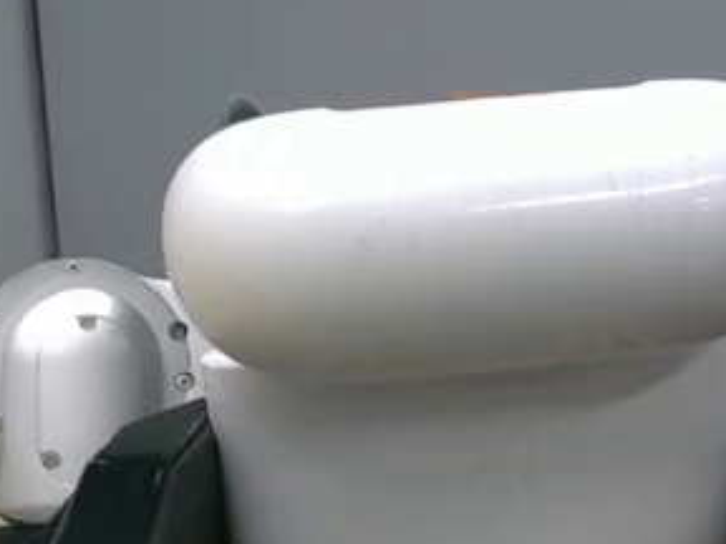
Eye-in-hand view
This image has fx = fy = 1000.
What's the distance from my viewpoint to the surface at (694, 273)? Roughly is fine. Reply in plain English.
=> Looks like 0.07 metres.
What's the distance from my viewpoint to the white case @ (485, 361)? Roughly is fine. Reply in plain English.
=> Looks like 0.08 metres.
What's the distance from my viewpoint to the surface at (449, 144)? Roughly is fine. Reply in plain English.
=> Looks like 0.08 metres.
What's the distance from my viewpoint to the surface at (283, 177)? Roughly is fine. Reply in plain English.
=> Looks like 0.08 metres.
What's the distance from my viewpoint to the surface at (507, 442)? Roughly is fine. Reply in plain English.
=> Looks like 0.09 metres.
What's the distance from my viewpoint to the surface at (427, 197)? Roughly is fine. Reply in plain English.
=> Looks like 0.07 metres.
